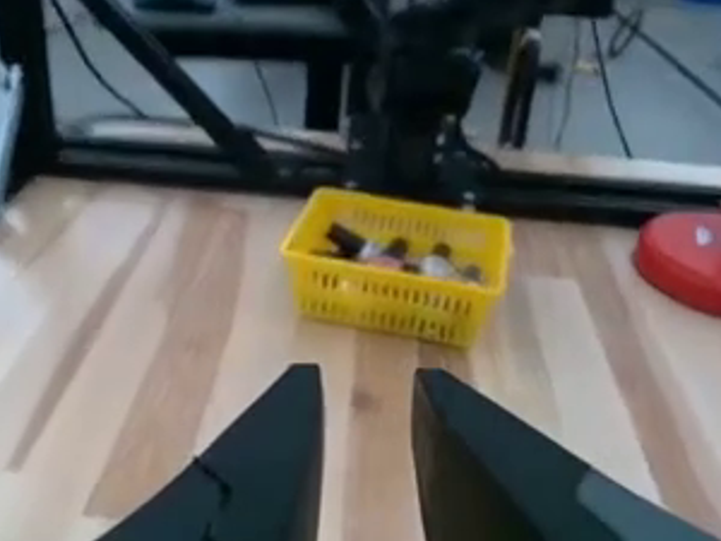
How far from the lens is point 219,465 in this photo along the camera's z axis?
0.07 metres

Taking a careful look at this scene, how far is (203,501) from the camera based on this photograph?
2.59 inches

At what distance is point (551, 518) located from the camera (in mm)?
66

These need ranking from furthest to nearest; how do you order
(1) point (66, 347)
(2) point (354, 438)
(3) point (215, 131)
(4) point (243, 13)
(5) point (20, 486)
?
1. (4) point (243, 13)
2. (3) point (215, 131)
3. (1) point (66, 347)
4. (2) point (354, 438)
5. (5) point (20, 486)

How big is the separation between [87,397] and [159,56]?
13.44 inches

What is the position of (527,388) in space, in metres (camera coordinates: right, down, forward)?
(0.109, 0.078, 0.523)

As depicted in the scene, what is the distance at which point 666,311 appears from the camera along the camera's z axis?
62.5cm

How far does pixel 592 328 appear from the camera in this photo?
0.59m

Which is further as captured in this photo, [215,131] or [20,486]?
[215,131]

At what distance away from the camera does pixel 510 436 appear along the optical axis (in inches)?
3.28

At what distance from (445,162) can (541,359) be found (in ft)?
0.87

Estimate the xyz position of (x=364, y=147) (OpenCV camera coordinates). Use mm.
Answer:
(2, -125, 797)

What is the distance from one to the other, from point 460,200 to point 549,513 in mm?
657

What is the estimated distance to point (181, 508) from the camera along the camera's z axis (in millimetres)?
64

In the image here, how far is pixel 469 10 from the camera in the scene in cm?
51.6

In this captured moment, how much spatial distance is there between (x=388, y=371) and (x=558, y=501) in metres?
0.46

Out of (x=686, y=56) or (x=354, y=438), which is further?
(x=686, y=56)
